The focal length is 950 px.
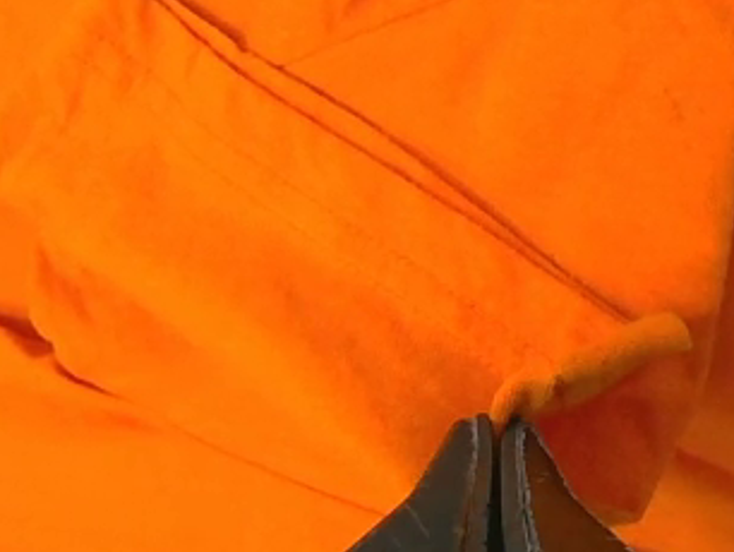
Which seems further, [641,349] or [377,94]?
[377,94]

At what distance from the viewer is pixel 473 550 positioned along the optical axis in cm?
9.2

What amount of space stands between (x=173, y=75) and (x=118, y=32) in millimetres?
18

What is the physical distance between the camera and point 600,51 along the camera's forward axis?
15.6 centimetres

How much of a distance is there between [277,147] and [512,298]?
61 mm

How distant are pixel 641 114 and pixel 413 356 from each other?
6.2 cm

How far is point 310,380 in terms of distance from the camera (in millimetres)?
191

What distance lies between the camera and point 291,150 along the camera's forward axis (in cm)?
19.8

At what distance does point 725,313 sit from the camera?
0.165m

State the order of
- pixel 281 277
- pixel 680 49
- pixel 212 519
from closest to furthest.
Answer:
pixel 680 49, pixel 281 277, pixel 212 519

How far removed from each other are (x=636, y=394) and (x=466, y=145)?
5.5 cm

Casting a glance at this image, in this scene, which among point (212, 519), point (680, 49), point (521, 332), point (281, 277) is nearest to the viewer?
point (680, 49)

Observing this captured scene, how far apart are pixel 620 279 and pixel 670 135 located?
0.026 m

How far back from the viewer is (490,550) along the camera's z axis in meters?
0.098

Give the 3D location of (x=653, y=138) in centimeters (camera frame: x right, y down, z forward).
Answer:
(4.8, -2.3, 15.3)

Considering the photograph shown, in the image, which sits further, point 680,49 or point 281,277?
point 281,277

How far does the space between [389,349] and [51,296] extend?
4.49 inches

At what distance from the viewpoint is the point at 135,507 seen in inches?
10.48

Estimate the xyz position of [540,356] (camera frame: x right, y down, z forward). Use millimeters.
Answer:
(31, 14, 166)

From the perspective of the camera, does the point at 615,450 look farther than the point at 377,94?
No

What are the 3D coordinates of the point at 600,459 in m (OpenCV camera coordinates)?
(0.040, 0.032, 0.159)

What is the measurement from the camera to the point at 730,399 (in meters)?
0.166

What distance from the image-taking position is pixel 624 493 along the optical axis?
0.159 meters
